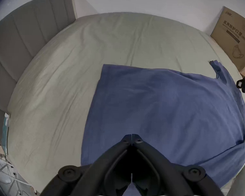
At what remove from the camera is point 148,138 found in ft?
0.50

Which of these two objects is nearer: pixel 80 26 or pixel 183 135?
pixel 183 135

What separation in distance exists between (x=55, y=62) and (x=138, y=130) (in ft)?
1.13

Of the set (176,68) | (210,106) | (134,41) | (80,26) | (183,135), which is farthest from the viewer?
(80,26)

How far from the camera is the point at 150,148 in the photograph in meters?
0.07

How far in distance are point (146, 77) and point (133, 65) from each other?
54 mm

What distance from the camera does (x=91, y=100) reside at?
191mm

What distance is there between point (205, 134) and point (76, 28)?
758 millimetres

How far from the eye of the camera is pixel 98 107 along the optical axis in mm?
182

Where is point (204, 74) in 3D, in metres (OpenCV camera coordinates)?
(0.283, -0.083, 0.228)

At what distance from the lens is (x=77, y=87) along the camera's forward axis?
0.21 meters

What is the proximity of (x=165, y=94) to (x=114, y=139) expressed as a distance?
0.468ft

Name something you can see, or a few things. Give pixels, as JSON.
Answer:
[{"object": "grey padded headboard", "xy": [14, 44]}]

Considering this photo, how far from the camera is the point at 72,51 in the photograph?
28.5 centimetres

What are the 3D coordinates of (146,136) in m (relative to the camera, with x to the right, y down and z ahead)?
(0.044, 0.071, 0.153)

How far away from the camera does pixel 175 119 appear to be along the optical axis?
0.17 meters

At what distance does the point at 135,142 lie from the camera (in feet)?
0.29

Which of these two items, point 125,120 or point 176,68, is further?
point 176,68
